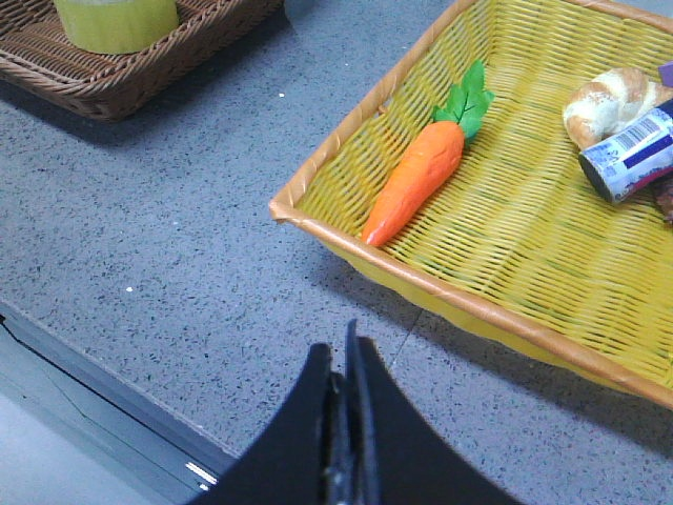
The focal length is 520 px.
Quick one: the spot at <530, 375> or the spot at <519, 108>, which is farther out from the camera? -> spot at <519, 108>
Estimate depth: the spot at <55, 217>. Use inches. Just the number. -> 15.3
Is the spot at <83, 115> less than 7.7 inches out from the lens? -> no
